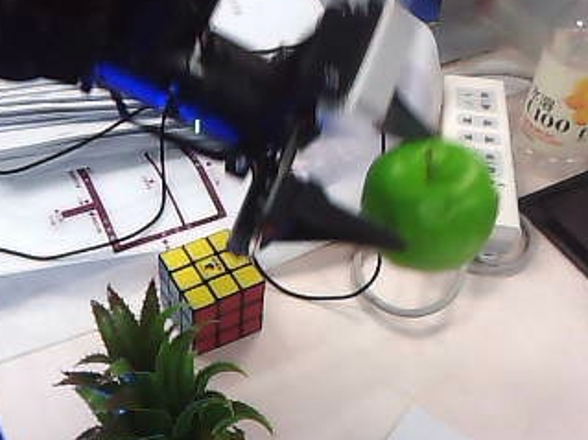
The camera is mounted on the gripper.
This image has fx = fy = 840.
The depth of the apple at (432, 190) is 477 millimetres.
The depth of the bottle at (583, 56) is 651 millimetres.
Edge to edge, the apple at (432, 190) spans 63 millimetres.
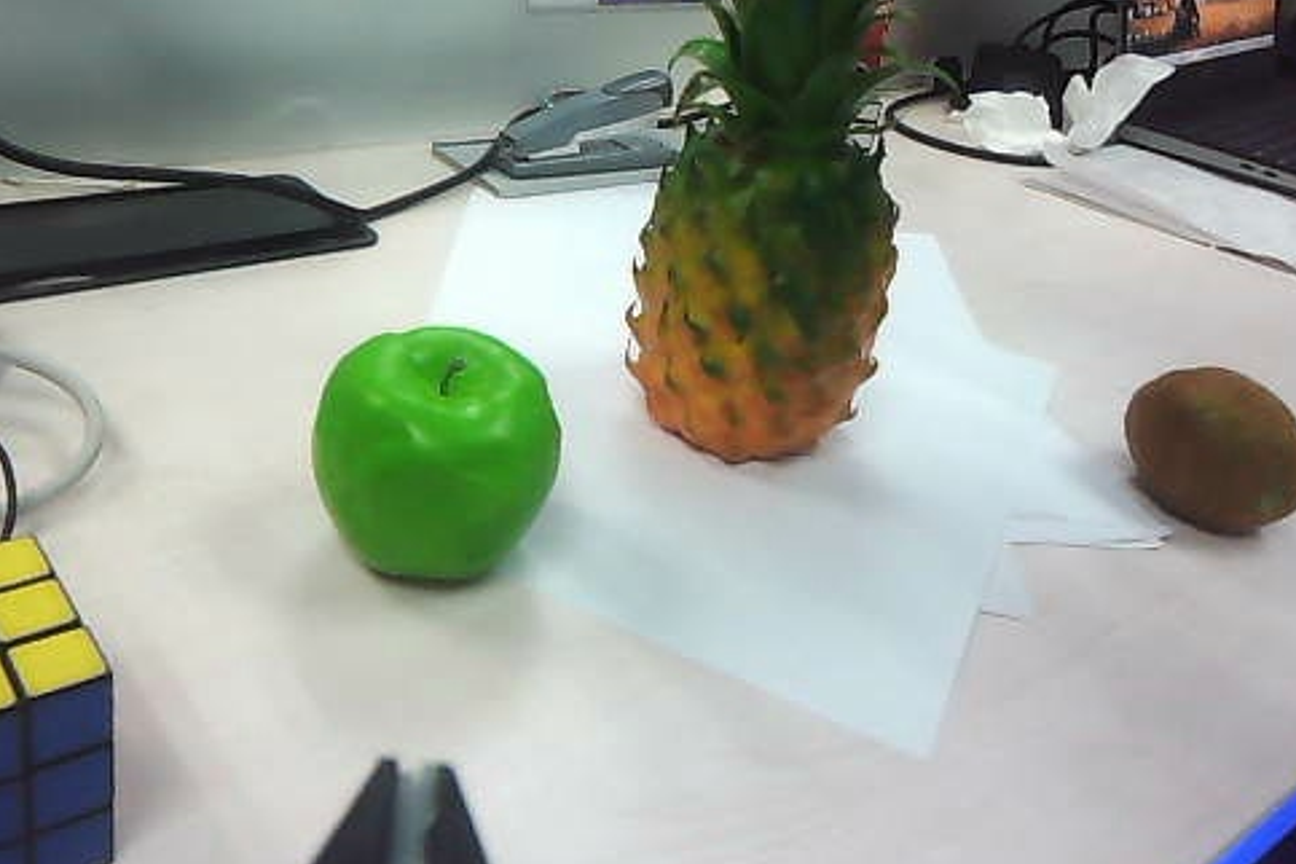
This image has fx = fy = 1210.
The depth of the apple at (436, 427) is 360 millimetres.
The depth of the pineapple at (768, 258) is 429 millimetres.
